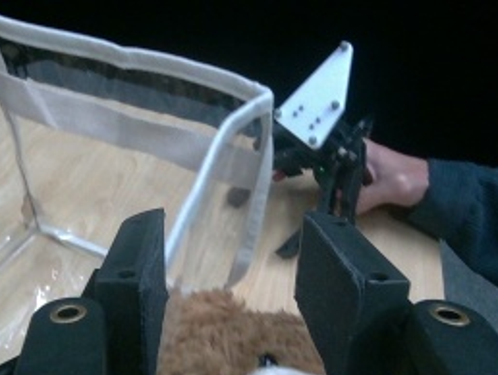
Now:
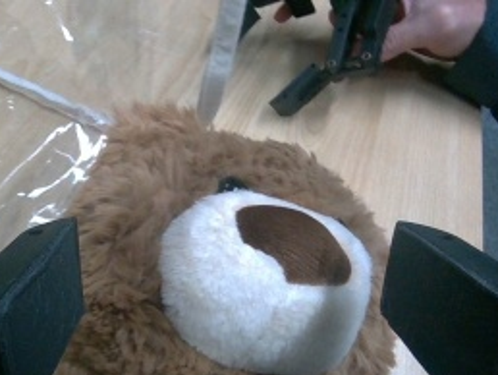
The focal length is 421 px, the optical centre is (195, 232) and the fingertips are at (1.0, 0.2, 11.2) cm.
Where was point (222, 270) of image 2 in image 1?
out of view
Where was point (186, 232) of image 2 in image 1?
out of view
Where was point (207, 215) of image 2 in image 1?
out of view
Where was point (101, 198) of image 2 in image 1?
[184, 369]
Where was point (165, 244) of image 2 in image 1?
out of view
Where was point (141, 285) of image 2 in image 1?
out of view
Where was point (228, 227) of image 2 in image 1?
out of view
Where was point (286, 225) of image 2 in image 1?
out of view
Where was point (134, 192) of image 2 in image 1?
[206, 366]
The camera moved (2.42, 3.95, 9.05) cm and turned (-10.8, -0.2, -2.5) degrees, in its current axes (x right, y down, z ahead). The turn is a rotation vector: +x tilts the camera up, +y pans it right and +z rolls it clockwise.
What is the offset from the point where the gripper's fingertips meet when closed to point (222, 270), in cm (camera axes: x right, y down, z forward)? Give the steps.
Match in image 1: out of view, so can't triangulate
Estimated depth ≈ 10.8 cm
Right of the camera = (x − centre x) × depth / focal length = (222 − 195) × 10.8 / 421 = 0.7 cm
Down from the camera = (y − centre y) × depth / focal length = (270 − 232) × 10.8 / 421 = 1.0 cm
From the fingertips = (right, down, depth) − fingertips = (0.7, 1.0, 10.8) − (1.0, 0.2, 11.2) = (-0.3, 0.8, -0.4) cm
Between the fingers? yes
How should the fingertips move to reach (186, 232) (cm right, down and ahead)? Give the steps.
Match in image 1: out of view, so can't triangulate
Estimated depth ≈ 11.7 cm
Right of the camera = (x − centre x) × depth / focal length = (186 − 195) × 11.7 / 421 = -0.3 cm
Down from the camera = (y − centre y) × depth / focal length = (232 − 232) × 11.7 / 421 = 0.0 cm
From the fingertips = (right, down, depth) − fingertips = (-0.3, 0.0, 11.7) − (1.0, 0.2, 11.2) = (-1.3, -0.2, 0.5) cm
Between the fingers? maybe
